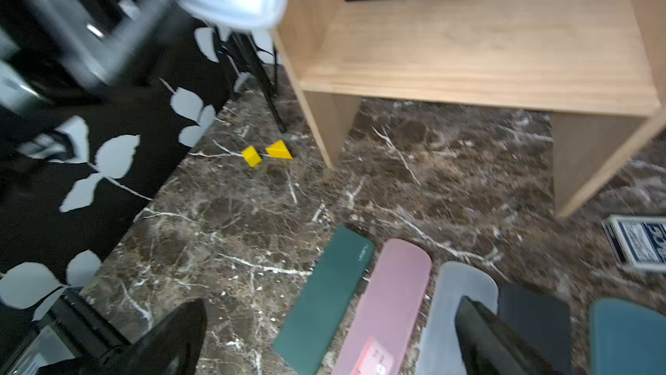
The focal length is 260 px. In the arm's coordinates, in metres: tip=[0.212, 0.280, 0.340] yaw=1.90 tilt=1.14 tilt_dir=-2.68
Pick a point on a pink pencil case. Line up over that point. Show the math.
Pink pencil case: pixel (375, 344)
Where the gripper would land: (395, 360)
Offset right in the picture ≈ -0.023 m
Offset up in the picture ≈ 0.015 m
Picture right, in the arm's axes = (cos(yaw), sin(yaw)) = (cos(1.90), sin(1.90)) = (-0.323, 0.946)
Picture up, in the arm's axes = (-sin(yaw), cos(yaw)) = (-0.946, -0.323)
Move = offset right · picture right + offset up · picture up = -0.023 · (-0.323, 0.946) + 0.015 · (-0.946, -0.323) = (-0.007, -0.027) m
New position = tip + move = (0.212, 0.280) + (-0.007, -0.027) = (0.205, 0.253) m
Length of the move = √((-0.007)² + (-0.027)²) = 0.028 m
Lined up before moving (within 0.02 m)? 0.028 ≥ 0.02, so no
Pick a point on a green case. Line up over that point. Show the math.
Green case: pixel (301, 344)
Where the gripper would land: (395, 360)
Offset right in the picture ≈ -0.127 m
Offset up in the picture ≈ 0.016 m
Picture right, in the arm's axes = (cos(yaw), sin(yaw)) = (cos(1.90), sin(1.90)) = (-0.323, 0.946)
Picture up, in the arm's axes = (-sin(yaw), cos(yaw)) = (-0.946, -0.323)
Move = offset right · picture right + offset up · picture up = -0.127 · (-0.323, 0.946) + 0.016 · (-0.946, -0.323) = (0.026, -0.125) m
New position = tip + move = (0.212, 0.280) + (0.026, -0.125) = (0.238, 0.155) m
Length of the move = √(0.026² + (-0.125)²) = 0.128 m
Lined up before moving (within 0.02 m)? 0.128 ≥ 0.02, so no
